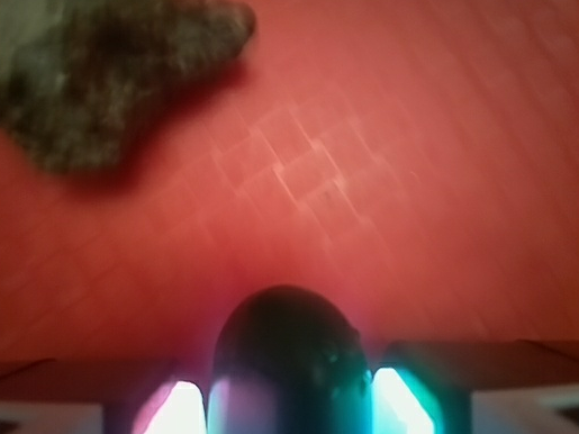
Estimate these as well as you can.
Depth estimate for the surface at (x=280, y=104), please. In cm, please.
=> Close to 8.5 centimetres.
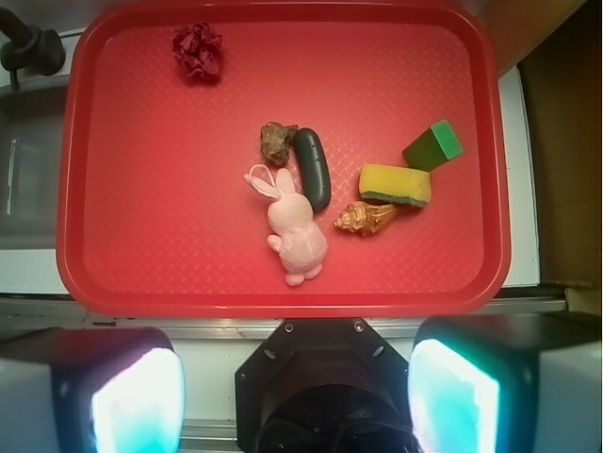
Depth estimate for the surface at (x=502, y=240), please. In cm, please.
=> Close to 26.7 centimetres.
